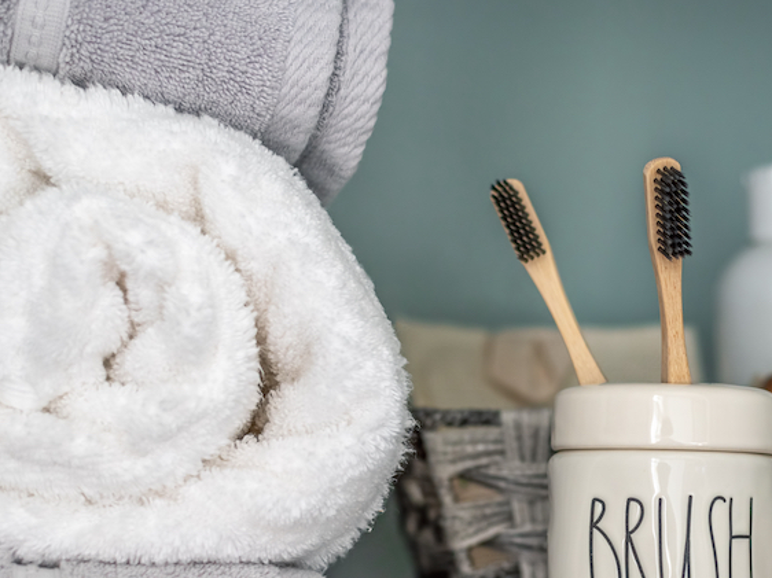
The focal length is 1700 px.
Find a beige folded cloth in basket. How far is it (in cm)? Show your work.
Position in the image: (519, 361)
Edges: (410, 367), (701, 350)
Span in pixels = sqrt((701 - 410)^2 + (367 - 350)^2) = 291 px
Actual span ≈ 13.5 cm
Distance from the camera = focal length * actual span / span in pixels = 1700 * 13.5 / 291 = 78.9 cm
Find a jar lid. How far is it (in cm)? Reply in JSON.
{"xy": [668, 416], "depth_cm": 57.1}
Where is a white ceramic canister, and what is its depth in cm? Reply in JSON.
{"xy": [664, 560], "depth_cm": 57.4}
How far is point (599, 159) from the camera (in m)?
0.839
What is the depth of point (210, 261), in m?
0.538
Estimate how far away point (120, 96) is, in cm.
54.6
